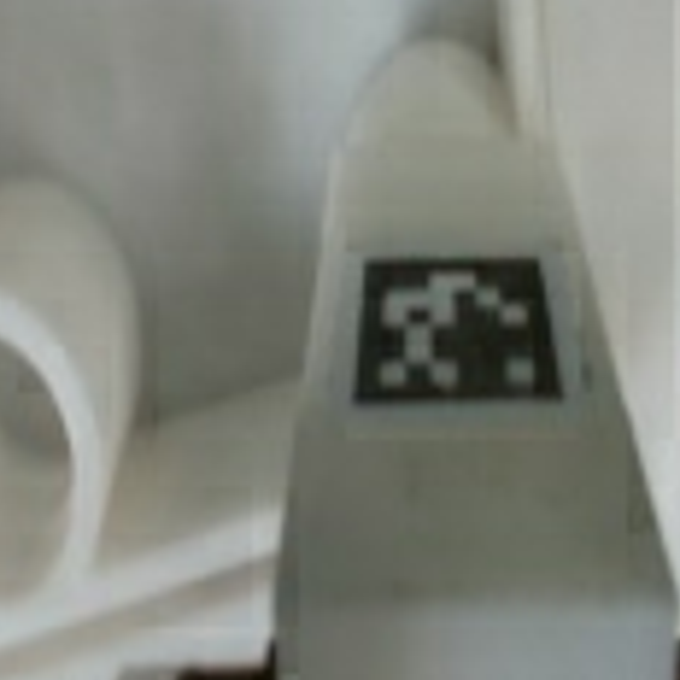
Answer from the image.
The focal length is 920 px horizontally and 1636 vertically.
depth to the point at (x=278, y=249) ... 158 mm
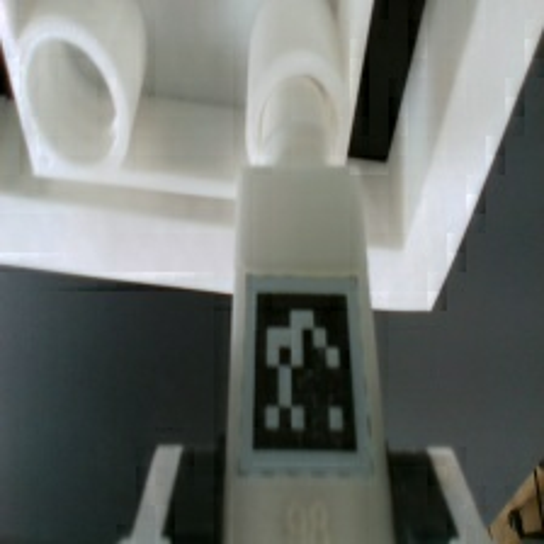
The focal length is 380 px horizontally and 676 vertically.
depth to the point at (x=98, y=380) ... 219 mm
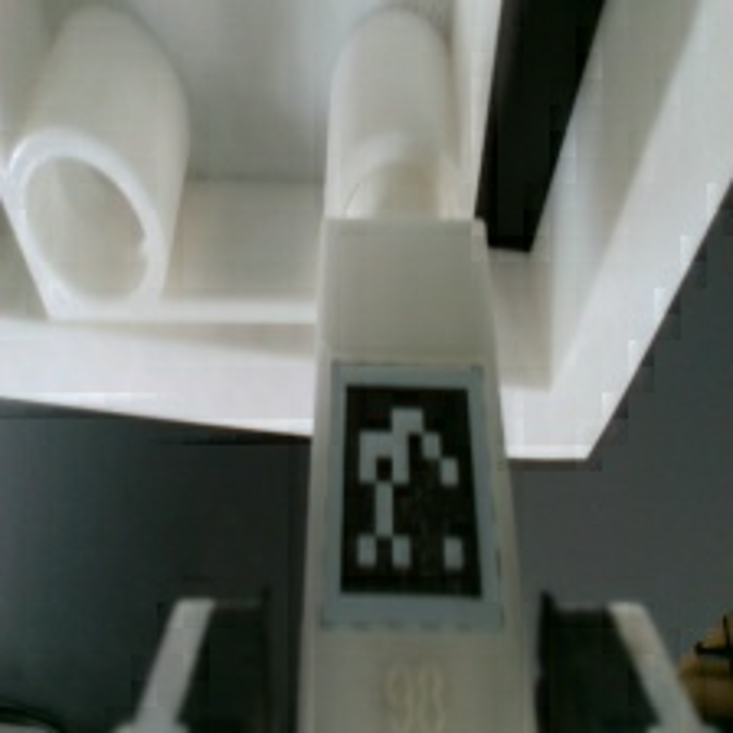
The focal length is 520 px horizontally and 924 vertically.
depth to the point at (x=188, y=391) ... 134 mm
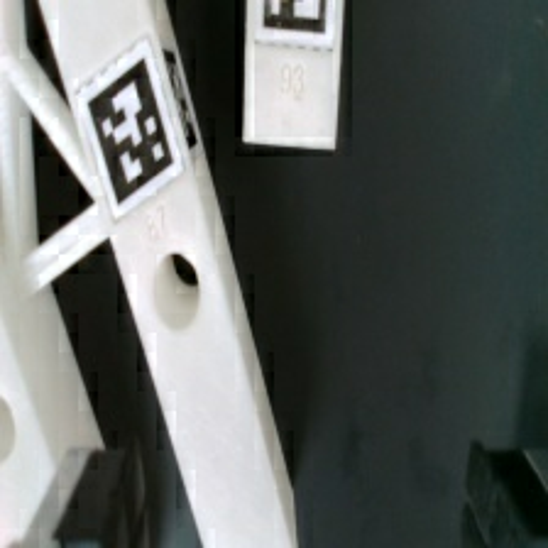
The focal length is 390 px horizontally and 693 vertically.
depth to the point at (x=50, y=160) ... 151 mm
